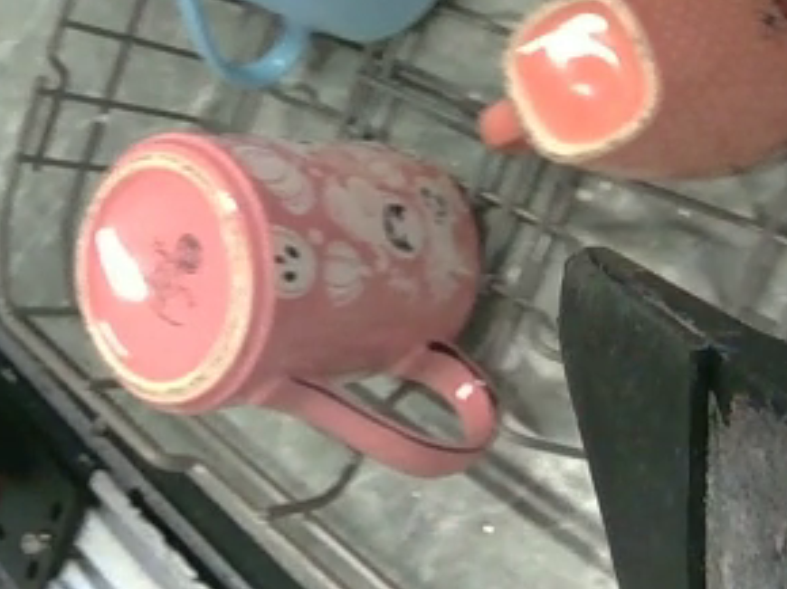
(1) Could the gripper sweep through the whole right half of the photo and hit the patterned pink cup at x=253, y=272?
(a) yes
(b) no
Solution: b
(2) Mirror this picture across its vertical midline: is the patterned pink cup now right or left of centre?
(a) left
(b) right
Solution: b
